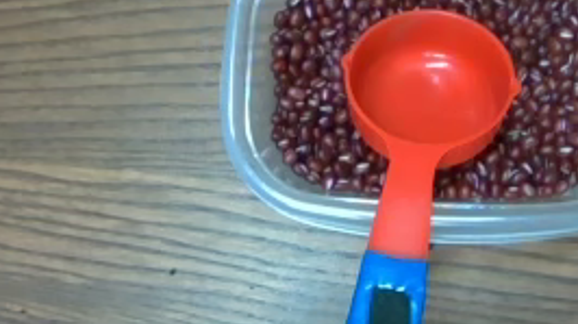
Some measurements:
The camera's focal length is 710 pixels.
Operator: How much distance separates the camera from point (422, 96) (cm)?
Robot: 29.1
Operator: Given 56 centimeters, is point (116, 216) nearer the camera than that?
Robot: Yes.
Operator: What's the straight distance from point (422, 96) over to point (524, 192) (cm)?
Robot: 5.6
